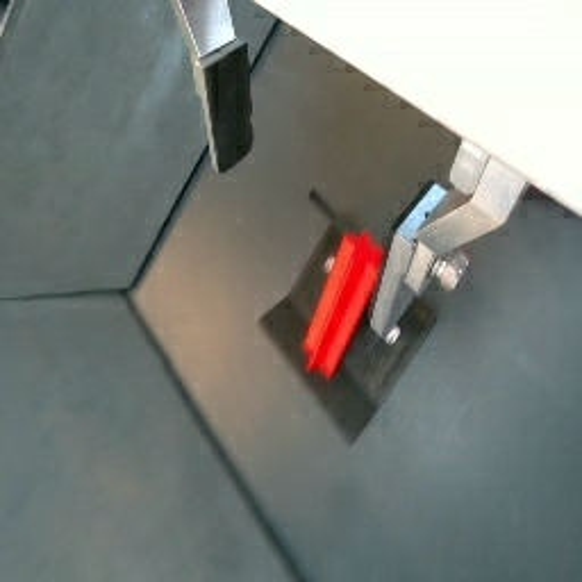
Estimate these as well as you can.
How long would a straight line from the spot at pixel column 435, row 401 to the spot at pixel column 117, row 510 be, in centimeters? about 30.7 centimetres
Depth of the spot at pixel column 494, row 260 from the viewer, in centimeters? about 29.6 centimetres
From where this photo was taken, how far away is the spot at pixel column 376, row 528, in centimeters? about 31.8 centimetres
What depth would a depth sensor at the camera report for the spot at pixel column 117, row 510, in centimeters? about 34.0 centimetres
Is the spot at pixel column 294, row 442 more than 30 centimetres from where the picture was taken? yes
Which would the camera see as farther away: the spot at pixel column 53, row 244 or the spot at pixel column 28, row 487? the spot at pixel column 53, row 244
